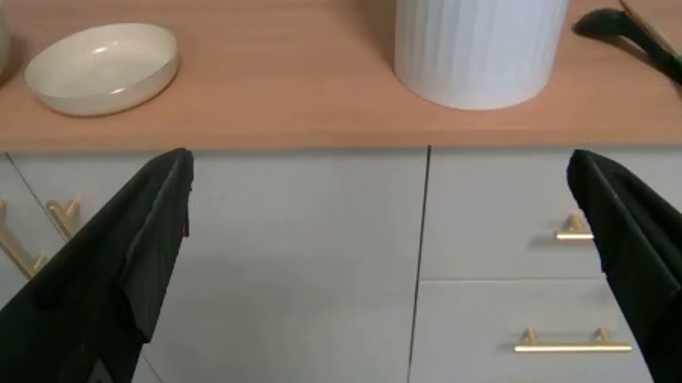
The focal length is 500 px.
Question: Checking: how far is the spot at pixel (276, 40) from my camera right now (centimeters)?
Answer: Approximately 45.9 centimeters.

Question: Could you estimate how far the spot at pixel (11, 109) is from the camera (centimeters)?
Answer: 39.9 centimeters or so.

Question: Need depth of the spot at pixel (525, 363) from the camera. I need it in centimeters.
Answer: Roughly 63.9 centimeters.

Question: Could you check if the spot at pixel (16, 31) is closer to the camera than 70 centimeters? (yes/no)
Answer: Yes

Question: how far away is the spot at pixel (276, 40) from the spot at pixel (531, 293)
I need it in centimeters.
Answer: Roughly 36.5 centimeters in a straight line.

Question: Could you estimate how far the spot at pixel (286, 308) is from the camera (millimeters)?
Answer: 560 millimeters from the camera.

